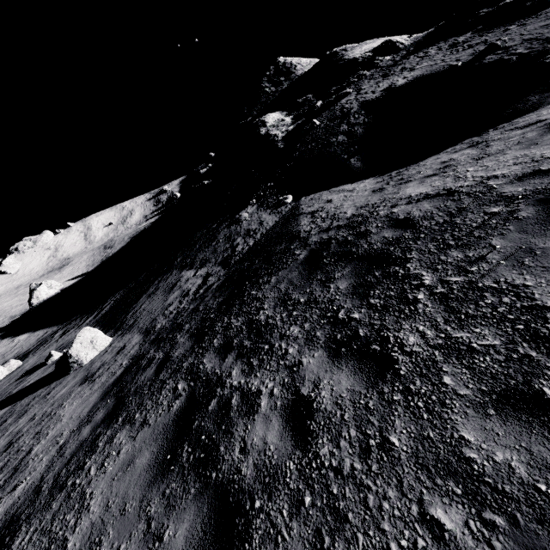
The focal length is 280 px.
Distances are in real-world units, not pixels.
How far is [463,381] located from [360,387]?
37.2 inches

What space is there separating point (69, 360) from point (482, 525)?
39.5 ft

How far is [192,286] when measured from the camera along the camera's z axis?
440 inches

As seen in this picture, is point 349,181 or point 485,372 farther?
point 349,181

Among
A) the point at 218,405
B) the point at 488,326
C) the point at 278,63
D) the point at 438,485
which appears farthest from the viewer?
the point at 278,63

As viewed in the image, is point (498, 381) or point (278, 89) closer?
point (498, 381)

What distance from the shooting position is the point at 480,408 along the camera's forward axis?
2207 mm

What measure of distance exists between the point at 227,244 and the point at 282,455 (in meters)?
11.6

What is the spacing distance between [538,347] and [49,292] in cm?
4454

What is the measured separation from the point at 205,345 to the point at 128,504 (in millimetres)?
2651

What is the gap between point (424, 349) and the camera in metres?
2.90

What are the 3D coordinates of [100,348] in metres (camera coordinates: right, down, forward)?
(-6.62, 2.80, 10.46)

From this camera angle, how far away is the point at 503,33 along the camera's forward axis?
50.2 ft

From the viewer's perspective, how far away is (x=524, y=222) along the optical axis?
11.9 feet

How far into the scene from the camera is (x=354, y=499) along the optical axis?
217 centimetres

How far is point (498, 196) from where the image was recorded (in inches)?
174

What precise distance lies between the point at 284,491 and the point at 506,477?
67.5 inches

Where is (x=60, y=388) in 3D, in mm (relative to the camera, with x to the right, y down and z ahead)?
(-6999, 3689, 8977)

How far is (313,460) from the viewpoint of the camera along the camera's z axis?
259cm

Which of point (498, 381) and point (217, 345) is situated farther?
point (217, 345)

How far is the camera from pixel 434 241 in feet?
14.3

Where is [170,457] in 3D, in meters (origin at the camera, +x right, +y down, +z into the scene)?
(-1.36, 2.38, 3.59)

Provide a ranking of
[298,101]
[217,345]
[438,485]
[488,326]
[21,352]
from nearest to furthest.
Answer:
[438,485] < [488,326] < [217,345] < [21,352] < [298,101]
